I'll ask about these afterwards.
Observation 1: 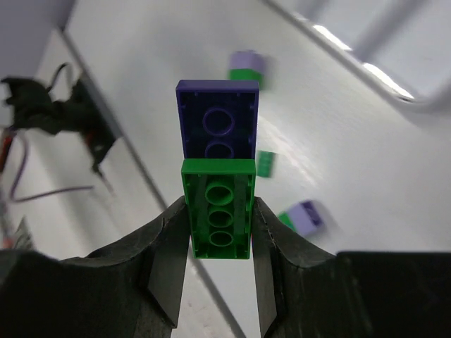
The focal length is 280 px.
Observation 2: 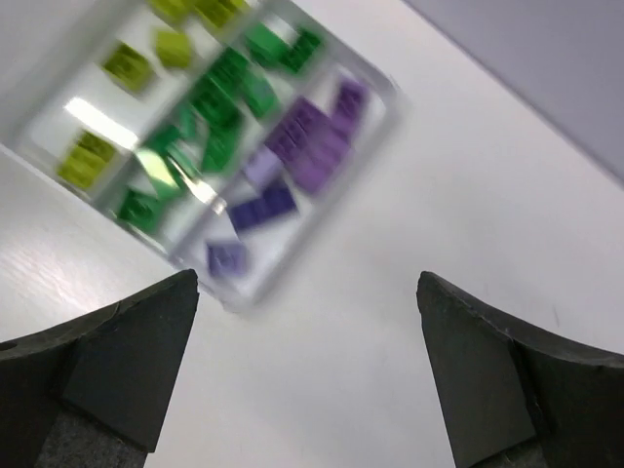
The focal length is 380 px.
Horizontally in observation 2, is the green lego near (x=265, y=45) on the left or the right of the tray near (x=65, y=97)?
right

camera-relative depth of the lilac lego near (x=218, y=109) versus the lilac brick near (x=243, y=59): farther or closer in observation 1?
closer

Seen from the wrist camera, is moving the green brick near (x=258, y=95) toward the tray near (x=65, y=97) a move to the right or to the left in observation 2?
left

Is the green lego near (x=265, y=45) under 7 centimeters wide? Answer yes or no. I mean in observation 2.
yes

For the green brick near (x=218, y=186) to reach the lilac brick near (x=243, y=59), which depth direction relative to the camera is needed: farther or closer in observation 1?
farther

